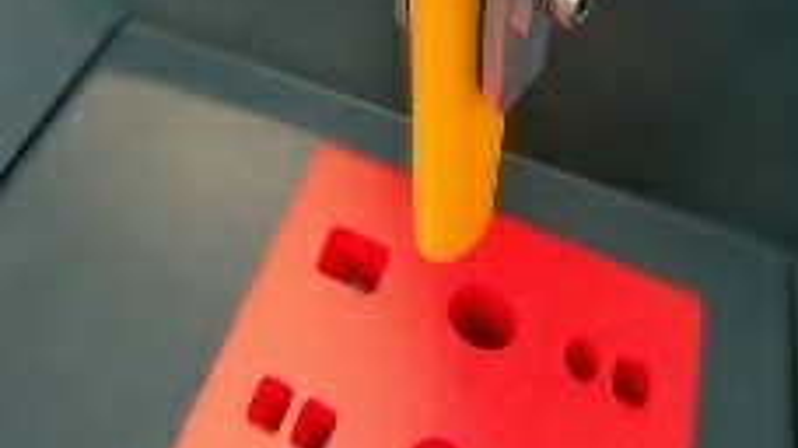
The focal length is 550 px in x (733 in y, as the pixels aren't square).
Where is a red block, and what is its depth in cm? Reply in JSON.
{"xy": [551, 383], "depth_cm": 27.3}
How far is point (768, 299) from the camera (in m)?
0.34
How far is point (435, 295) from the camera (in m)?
0.29
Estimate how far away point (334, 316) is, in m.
0.29
